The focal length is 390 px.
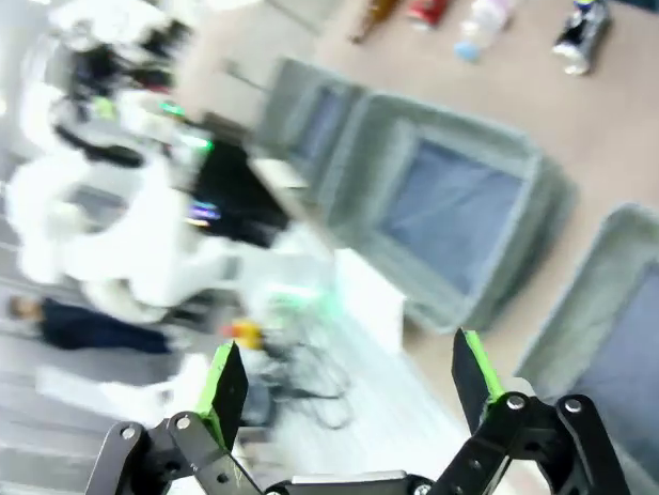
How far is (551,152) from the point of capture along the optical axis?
1.353 feet

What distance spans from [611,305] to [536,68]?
1.081 feet

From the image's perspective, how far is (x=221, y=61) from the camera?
5.125 feet

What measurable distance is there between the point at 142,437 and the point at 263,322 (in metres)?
0.879

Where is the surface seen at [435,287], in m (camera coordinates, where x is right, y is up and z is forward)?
(0.136, -0.051, 0.490)

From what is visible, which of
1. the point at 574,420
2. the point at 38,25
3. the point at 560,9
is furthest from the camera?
the point at 38,25

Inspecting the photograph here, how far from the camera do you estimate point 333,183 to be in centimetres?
56.0

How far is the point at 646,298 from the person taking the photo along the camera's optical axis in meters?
0.287

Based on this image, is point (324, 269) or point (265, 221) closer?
point (324, 269)

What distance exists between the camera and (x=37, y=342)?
2.616 meters

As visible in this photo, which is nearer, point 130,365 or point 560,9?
point 560,9

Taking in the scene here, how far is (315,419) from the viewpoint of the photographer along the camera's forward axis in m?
0.814

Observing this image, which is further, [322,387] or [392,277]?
[322,387]

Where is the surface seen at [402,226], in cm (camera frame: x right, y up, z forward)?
(10.6, 3.2, 56.6)

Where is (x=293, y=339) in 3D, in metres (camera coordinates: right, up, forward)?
(-0.086, -0.216, 0.901)

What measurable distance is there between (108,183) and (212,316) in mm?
2386

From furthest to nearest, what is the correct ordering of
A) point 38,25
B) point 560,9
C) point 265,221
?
point 38,25
point 265,221
point 560,9

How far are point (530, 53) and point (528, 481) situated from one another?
547 mm

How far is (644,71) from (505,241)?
298 mm

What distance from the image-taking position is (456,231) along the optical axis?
0.494 m

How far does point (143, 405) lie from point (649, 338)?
119.7cm

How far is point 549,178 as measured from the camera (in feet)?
1.106

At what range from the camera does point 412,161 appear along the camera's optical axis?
0.568 metres
